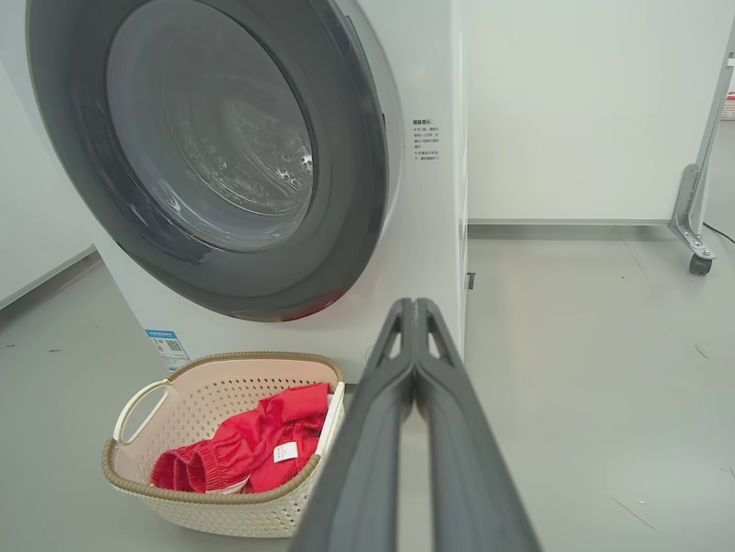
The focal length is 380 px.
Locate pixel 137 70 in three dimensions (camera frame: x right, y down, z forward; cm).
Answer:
(-27.2, -24.3, 45.5)

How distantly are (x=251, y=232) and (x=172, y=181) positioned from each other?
131mm

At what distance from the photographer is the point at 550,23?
75.0cm

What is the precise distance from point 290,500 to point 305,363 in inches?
7.62

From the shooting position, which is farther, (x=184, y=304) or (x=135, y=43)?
(x=184, y=304)

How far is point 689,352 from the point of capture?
62.2 cm

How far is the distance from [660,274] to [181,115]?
1011 millimetres

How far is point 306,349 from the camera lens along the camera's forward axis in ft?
2.011

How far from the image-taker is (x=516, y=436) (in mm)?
539

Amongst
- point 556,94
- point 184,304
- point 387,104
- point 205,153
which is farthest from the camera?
point 556,94

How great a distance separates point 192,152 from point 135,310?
30.3 cm

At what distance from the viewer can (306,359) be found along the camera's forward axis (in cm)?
55.6

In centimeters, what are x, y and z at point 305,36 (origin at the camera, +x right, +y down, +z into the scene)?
(-5.2, -20.3, 32.0)

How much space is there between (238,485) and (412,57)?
50.0 cm

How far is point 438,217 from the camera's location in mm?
442

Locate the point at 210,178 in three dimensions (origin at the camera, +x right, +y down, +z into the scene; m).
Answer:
(-0.217, -0.136, 0.540)

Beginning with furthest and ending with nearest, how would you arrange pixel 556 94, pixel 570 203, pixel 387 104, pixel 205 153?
pixel 570 203
pixel 556 94
pixel 205 153
pixel 387 104

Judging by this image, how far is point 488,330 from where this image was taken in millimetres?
747

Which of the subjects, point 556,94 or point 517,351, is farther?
point 556,94

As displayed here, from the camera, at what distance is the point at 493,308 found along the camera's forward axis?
0.807m

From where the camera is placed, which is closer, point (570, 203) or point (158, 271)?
point (158, 271)

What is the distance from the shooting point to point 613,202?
92.0cm

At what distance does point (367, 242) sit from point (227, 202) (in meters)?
0.256
